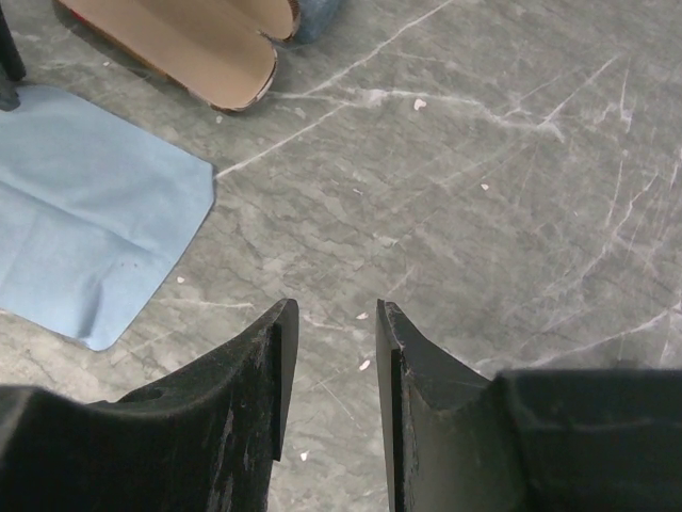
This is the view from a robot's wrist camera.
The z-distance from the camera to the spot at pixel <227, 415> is 7.0 centimetres.
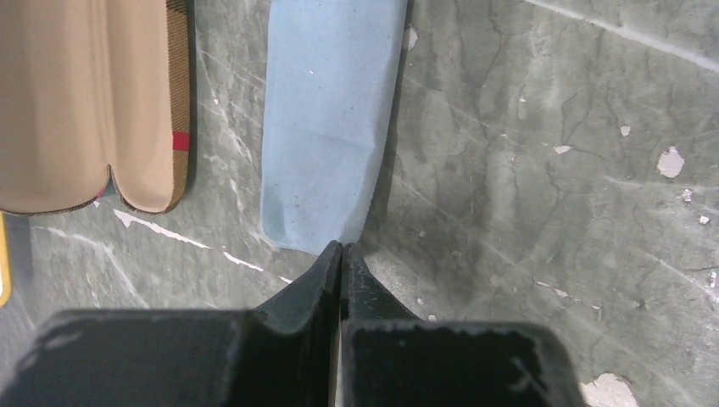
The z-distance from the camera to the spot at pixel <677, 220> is 10.8 centimetres.
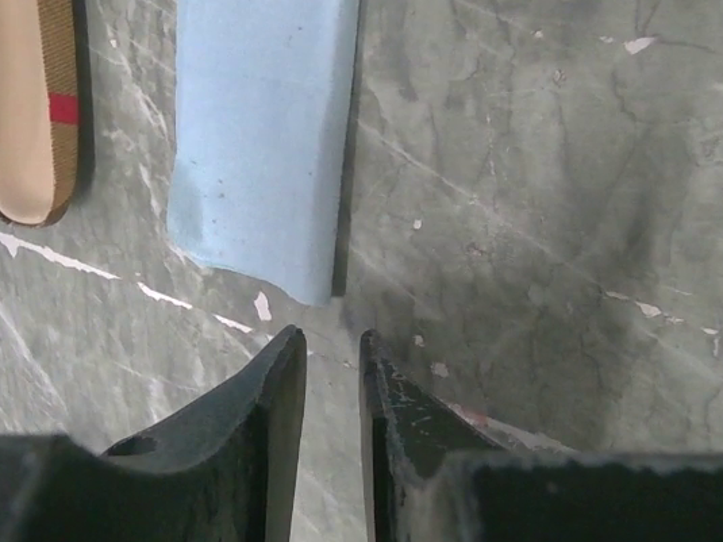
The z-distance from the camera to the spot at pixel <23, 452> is 3.4 centimetres.
